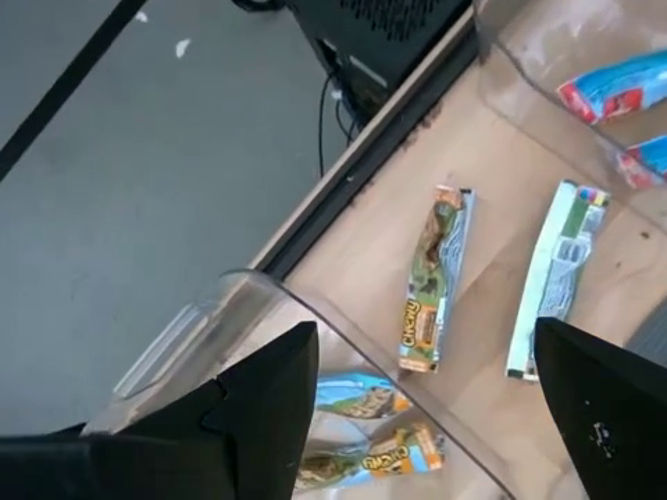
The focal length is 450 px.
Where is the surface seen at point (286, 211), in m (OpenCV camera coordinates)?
(-0.122, -0.104, 1.250)

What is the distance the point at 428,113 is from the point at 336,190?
0.096 meters

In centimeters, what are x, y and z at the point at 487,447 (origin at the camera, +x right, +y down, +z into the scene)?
(11.3, 14.6, 31.9)

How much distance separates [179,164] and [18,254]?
0.578 metres

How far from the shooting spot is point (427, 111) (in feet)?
1.160

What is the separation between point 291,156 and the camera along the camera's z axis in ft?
4.137

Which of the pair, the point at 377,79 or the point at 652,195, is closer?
the point at 652,195

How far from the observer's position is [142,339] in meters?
1.325

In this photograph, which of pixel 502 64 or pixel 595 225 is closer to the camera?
pixel 595 225

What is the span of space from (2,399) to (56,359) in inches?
8.08

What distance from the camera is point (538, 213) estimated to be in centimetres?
32.6

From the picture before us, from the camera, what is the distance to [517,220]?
329 millimetres

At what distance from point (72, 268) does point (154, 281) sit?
0.885 ft

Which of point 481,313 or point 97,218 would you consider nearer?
point 481,313

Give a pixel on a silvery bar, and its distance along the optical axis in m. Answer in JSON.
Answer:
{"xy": [552, 278], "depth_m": 0.301}

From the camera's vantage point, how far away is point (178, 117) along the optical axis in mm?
1363

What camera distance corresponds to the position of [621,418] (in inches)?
2.67

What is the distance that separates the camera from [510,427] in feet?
1.037
